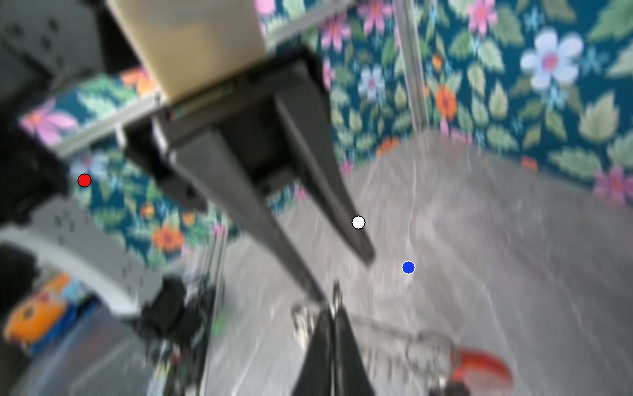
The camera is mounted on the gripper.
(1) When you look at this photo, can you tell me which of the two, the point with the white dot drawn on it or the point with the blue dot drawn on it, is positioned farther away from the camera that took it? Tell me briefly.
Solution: I'd go with the point with the blue dot drawn on it.
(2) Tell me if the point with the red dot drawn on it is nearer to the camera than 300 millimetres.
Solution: no
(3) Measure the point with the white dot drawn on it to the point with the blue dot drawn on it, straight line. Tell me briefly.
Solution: It comes to 339 millimetres.
